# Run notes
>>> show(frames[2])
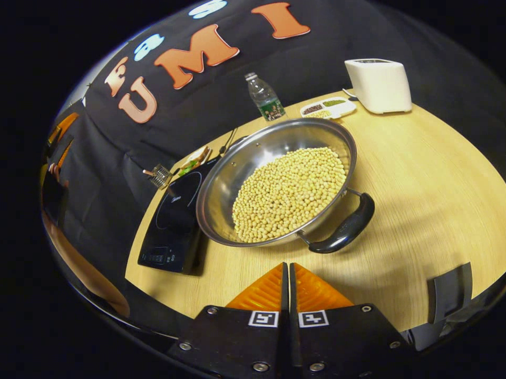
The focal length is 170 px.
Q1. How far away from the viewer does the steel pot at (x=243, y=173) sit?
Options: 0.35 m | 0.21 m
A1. 0.35 m

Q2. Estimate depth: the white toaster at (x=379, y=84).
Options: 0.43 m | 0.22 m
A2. 0.22 m

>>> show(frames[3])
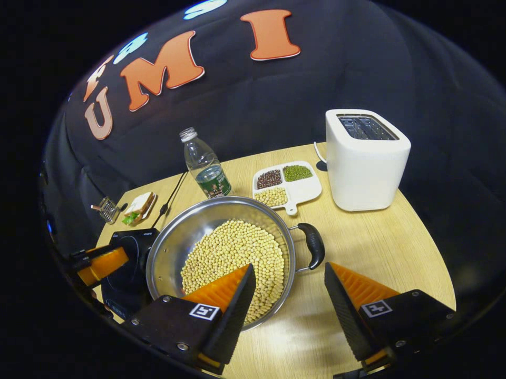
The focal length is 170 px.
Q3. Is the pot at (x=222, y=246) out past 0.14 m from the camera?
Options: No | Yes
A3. Yes

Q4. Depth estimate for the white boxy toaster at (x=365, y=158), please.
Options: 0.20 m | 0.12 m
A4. 0.20 m

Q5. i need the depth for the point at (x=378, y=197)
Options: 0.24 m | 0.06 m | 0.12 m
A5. 0.24 m

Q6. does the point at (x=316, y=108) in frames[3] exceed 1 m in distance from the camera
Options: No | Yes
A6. No

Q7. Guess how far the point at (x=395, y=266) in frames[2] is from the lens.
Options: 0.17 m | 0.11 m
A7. 0.11 m

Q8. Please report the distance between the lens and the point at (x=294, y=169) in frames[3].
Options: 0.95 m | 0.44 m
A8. 0.44 m

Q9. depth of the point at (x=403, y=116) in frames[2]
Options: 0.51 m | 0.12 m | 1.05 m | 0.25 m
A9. 0.25 m

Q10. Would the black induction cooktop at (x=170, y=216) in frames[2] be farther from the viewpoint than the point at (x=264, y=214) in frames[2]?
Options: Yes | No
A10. Yes

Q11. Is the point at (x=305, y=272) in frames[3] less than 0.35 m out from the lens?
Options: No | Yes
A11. Yes

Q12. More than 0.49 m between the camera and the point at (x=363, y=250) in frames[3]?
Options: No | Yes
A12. No

